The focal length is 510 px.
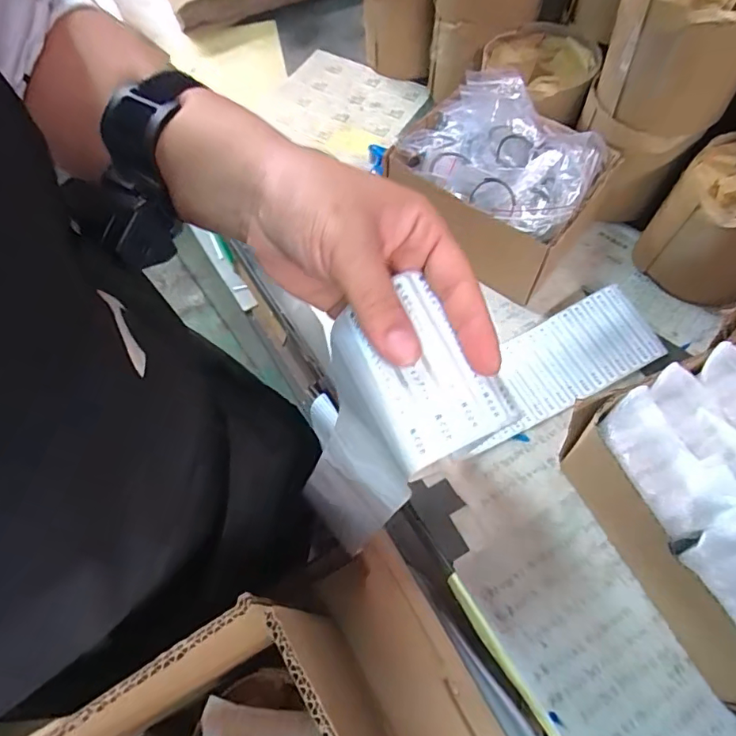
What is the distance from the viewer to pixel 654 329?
488mm

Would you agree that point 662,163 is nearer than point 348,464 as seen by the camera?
No

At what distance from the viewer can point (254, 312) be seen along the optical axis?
1.023 meters

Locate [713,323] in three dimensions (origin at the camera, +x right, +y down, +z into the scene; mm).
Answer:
(334, -43, 493)

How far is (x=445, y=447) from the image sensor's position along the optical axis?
0.220 m

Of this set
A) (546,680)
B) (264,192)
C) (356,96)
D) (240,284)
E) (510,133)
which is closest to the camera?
(264,192)

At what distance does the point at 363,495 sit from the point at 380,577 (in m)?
0.189

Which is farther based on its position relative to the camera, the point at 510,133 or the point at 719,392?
the point at 510,133

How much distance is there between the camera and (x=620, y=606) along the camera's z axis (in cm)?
38.6

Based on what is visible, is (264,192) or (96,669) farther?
(96,669)

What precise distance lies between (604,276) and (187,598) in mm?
489

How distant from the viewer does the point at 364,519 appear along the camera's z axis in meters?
0.453

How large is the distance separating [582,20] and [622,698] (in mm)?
618

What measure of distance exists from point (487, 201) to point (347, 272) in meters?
0.297

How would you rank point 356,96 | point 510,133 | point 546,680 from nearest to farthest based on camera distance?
point 546,680
point 510,133
point 356,96

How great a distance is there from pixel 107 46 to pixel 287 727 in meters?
0.465

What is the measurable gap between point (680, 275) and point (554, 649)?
1.180ft

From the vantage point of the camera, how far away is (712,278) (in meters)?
0.471

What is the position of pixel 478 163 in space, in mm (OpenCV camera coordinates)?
(101, -187, 466)

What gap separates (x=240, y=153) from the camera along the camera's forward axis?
0.239 meters

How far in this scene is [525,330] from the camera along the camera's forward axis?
1.648 feet

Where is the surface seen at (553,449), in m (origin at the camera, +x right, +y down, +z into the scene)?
(0.163, 0.071, 0.448)

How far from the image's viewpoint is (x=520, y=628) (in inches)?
15.17
